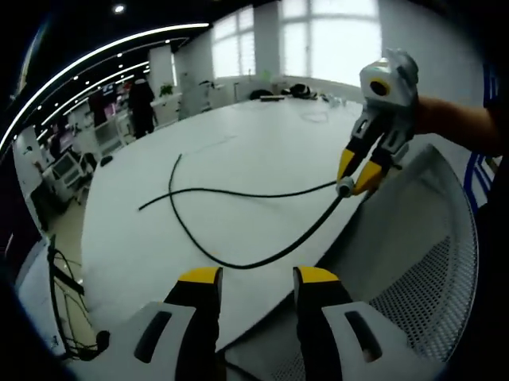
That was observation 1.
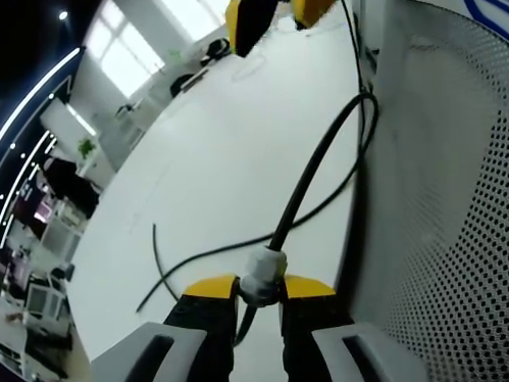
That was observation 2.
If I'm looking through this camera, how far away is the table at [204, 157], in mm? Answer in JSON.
{"value_mm": 561}
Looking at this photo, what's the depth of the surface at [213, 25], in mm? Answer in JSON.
{"value_mm": 2014}
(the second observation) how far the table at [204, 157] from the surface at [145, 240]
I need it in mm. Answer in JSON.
{"value_mm": 270}
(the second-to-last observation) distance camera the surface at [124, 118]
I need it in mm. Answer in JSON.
{"value_mm": 2265}
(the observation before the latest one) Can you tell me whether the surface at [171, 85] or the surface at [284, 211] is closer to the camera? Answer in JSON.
{"value": "surface at [284, 211]"}
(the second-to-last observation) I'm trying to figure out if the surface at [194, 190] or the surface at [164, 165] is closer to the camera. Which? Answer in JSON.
{"value": "surface at [194, 190]"}
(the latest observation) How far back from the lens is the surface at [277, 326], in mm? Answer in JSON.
{"value_mm": 230}
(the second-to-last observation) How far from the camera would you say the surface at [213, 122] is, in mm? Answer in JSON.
{"value_mm": 918}
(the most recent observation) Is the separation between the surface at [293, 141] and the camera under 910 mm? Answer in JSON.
{"value": true}
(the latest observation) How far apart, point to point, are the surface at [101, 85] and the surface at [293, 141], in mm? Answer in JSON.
{"value_mm": 4865}
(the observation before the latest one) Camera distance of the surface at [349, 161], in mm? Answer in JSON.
{"value_mm": 194}
